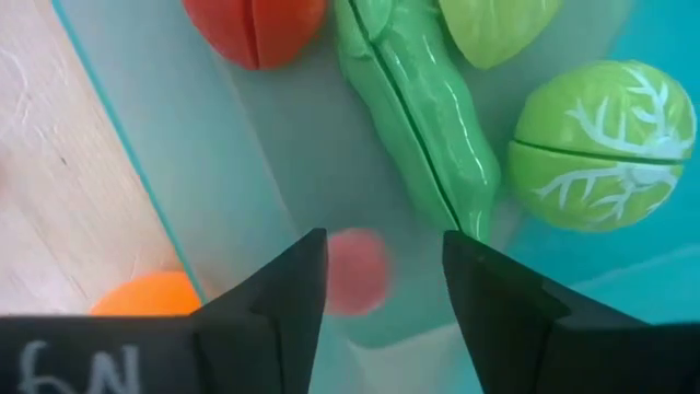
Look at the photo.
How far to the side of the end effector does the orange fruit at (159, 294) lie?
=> 7.5 cm to the left
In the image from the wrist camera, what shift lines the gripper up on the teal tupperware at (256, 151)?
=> 4.7 cm to the left / 2.3 cm up
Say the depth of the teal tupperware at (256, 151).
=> About 13.7 cm
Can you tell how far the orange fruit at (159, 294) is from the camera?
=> About 11.9 cm
